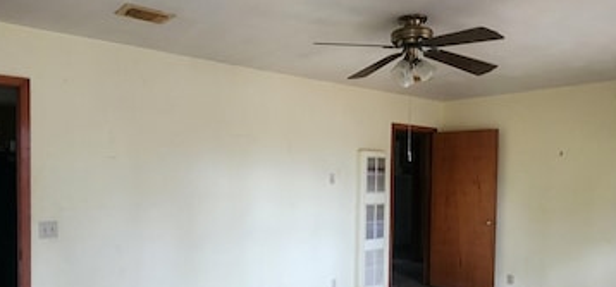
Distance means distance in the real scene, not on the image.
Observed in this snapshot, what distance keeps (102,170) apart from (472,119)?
4.24 metres

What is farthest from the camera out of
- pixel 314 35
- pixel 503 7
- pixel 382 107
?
pixel 382 107

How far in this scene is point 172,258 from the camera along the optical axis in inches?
146

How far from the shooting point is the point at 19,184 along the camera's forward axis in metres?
3.02

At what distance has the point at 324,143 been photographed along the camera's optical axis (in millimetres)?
4866

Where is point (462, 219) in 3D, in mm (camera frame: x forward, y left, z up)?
(5744, -1765, -887)

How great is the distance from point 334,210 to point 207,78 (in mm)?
1893

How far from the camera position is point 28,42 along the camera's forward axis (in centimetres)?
309

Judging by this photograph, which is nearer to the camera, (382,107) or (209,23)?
(209,23)

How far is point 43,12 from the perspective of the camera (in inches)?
111

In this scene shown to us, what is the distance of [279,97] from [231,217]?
1179 millimetres

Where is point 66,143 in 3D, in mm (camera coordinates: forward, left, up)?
(3197, 1611, -3)

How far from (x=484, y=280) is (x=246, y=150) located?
3.20m

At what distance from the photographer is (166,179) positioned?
12.1 ft

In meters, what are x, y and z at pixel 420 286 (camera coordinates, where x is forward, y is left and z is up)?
(6.04, -1.38, -1.77)

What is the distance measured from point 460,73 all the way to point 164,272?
3012 millimetres

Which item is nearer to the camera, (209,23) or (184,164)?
(209,23)

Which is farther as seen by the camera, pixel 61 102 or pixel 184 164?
pixel 184 164

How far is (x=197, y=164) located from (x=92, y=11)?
1.45m

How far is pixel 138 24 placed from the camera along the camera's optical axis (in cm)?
306

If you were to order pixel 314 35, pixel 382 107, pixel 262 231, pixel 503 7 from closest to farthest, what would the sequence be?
pixel 503 7, pixel 314 35, pixel 262 231, pixel 382 107

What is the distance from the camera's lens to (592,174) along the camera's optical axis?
16.2 ft

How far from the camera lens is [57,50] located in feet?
10.5
